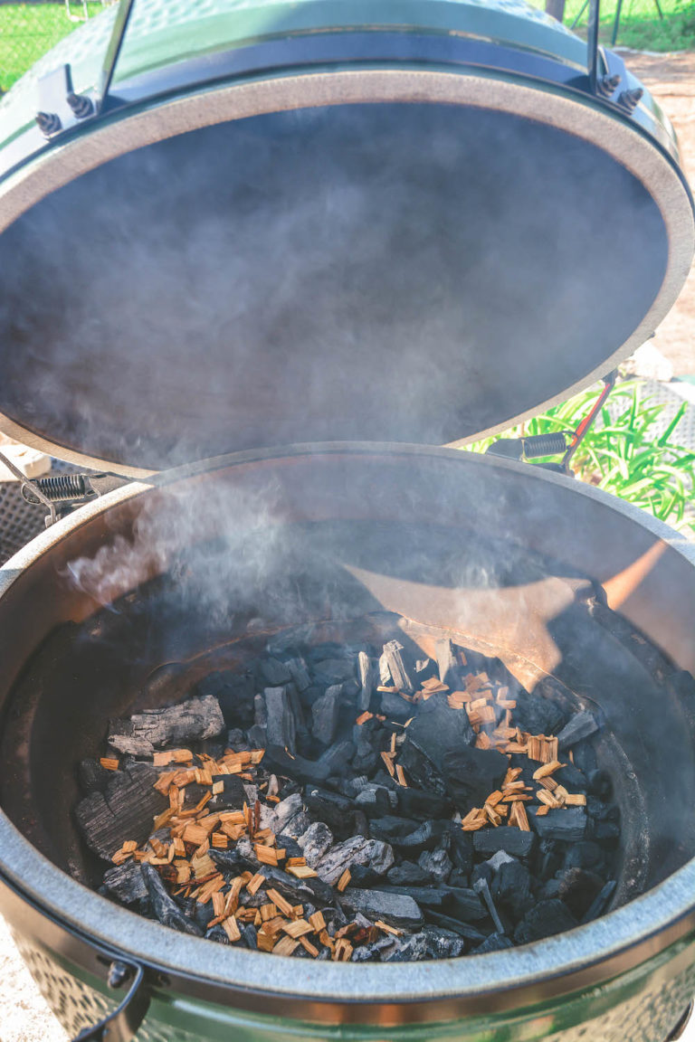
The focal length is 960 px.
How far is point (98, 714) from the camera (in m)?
0.60
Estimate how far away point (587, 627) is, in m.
0.60
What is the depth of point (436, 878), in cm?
53.6
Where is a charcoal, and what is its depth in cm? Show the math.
Pixel: (166, 726)
Opposite edges: (109, 741), (221, 713)
Apparent size = √((221 − 109)² + (741 − 713)²) = 115 px
Real size ≈ 7.5 cm
Distance = focal length × real size / apparent size = 960 × 7.5 / 115 = 62.6 cm
